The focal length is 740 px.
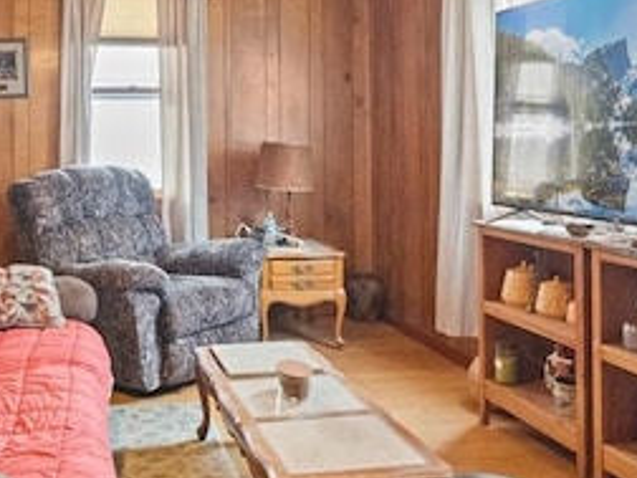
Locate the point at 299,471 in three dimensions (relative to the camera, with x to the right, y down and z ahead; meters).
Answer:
(-0.06, 0.56, 1.86)

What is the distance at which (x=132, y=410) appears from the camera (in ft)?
10.8

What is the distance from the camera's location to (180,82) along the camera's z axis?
462 cm

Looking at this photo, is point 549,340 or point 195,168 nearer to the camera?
point 549,340

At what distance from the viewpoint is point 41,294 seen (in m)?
2.80

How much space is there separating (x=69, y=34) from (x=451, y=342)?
9.44ft

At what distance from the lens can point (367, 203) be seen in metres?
5.21

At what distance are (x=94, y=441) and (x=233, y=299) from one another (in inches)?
78.6

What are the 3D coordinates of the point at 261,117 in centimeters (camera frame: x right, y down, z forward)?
(-40, -82, 498)

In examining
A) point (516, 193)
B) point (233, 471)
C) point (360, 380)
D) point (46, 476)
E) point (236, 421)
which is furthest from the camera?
point (360, 380)

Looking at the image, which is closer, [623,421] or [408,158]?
[623,421]

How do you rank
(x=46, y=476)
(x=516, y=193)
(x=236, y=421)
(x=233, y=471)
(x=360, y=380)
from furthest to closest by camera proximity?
(x=360, y=380), (x=516, y=193), (x=233, y=471), (x=236, y=421), (x=46, y=476)

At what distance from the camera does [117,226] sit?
4.11m

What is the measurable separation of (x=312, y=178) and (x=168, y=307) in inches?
73.4

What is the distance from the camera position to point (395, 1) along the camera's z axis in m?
4.75

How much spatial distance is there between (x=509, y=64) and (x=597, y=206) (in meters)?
0.75

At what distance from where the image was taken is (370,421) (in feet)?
7.32

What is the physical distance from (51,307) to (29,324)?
0.12 m

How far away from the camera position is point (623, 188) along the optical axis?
267 cm

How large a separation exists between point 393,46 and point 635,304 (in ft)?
8.29

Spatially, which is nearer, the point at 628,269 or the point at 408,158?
the point at 628,269

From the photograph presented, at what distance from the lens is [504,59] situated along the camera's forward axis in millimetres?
3245

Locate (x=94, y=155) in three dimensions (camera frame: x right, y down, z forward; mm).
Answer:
(-1472, -547, 4670)
